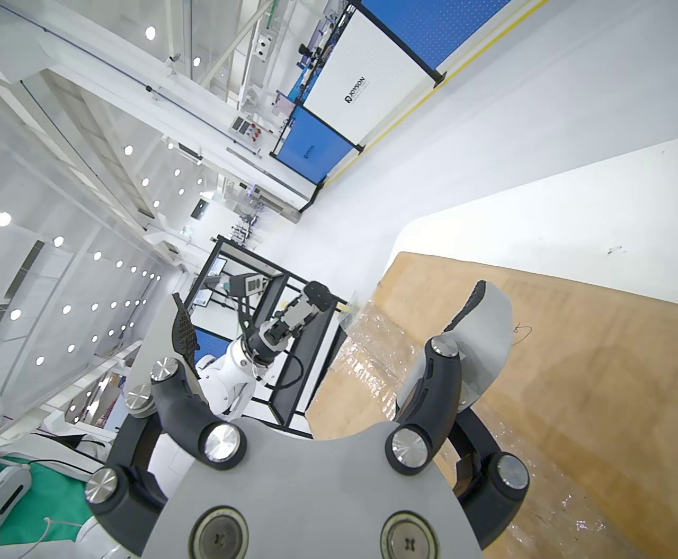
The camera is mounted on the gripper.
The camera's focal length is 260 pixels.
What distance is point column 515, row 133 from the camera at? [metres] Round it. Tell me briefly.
From the lens, point column 515, row 133 is about 1.32 m away.

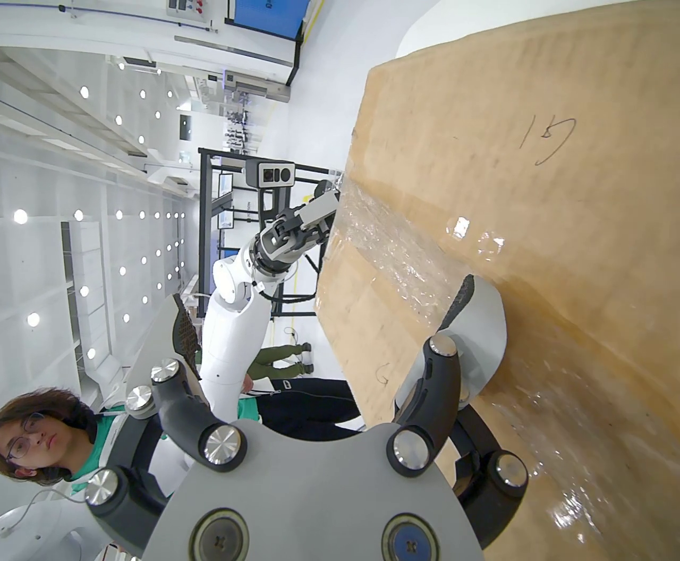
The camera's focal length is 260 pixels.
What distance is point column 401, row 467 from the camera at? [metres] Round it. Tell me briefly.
From the lens, point column 401, row 467 is about 0.06 m away.

